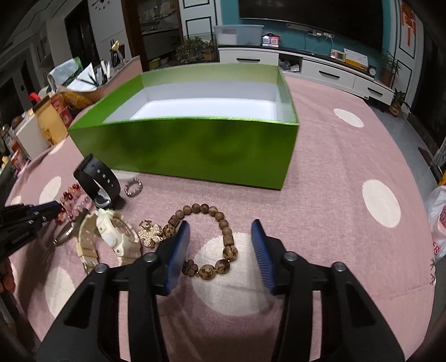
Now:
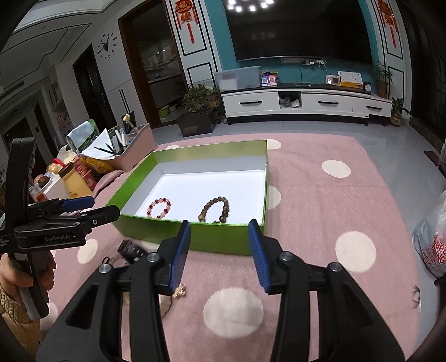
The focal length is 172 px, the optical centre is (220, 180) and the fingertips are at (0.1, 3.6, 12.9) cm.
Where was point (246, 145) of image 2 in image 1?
[254, 69]
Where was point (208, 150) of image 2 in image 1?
[208, 72]
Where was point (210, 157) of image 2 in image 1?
[210, 79]
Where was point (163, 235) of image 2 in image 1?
[141, 161]
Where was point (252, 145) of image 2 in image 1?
[261, 70]
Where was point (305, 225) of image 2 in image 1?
[326, 161]
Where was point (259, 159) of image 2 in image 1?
[268, 87]
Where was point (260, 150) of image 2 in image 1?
[270, 77]
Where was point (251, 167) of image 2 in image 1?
[258, 96]
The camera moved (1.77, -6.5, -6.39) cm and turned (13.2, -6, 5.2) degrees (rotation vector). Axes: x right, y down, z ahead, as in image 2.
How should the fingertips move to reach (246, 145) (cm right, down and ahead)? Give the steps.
Same point in image 1: (254, 69)
Lens distortion: too large to triangulate
Depth by eye ≈ 33.8 cm
Right of the camera ≈ 5.2 cm
Down from the camera ≈ -7.1 cm
From the fingertips = (right, down, depth) − fingertips = (5.2, -7.1, 33.8) − (0.1, 3.6, 12.9) = (5.1, -10.7, 20.9) cm
Would closing now pinch that exact spot? no
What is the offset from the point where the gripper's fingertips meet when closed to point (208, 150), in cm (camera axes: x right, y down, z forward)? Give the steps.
Same point in image 1: (208, 72)
Lens distortion: too large to triangulate
Depth by eye ≈ 36.6 cm
Right of the camera ≈ -2.7 cm
Down from the camera ≈ -6.5 cm
From the fingertips = (right, down, depth) − fingertips = (-2.7, -6.5, 36.6) − (0.1, 3.6, 12.9) = (-2.8, -10.1, 23.7) cm
Would closing now pinch that exact spot? no
